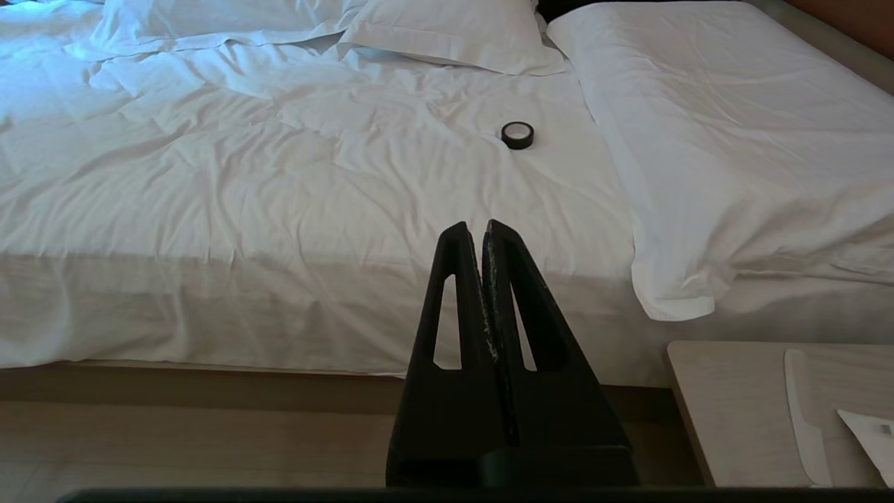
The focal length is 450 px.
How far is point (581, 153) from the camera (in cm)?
74.4
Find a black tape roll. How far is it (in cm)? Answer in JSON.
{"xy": [517, 133], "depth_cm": 77.9}
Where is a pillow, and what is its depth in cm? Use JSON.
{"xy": [461, 32], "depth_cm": 97.1}
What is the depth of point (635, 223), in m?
0.615
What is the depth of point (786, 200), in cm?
52.0
